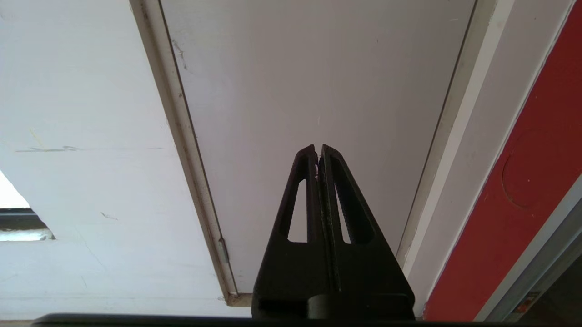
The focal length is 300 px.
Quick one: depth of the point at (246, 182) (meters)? 0.691 meters
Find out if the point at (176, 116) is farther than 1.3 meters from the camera no
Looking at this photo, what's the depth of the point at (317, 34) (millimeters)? 491 millimeters
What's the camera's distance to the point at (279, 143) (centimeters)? 62.3 centimeters
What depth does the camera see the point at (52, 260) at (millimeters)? 853 millimeters
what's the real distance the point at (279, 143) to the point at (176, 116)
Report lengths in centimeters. 21.0 centimeters
